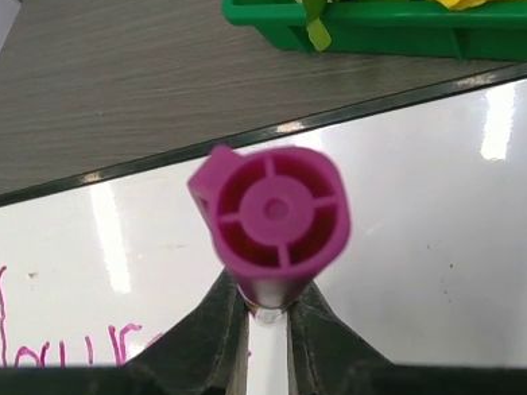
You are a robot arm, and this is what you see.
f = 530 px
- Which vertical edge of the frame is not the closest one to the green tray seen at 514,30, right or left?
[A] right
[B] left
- B
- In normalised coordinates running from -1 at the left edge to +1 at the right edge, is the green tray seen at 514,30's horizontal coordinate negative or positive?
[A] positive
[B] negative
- A
